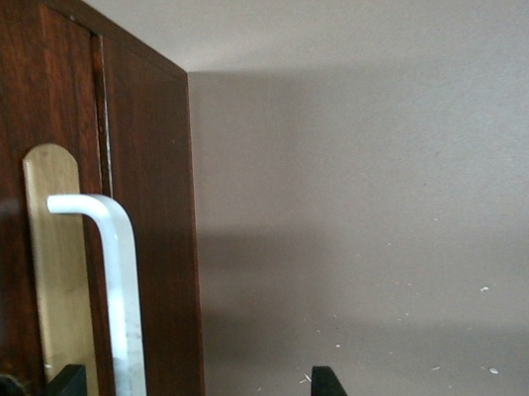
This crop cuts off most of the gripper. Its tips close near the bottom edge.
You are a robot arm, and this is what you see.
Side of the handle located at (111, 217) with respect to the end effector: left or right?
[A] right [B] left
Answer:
B
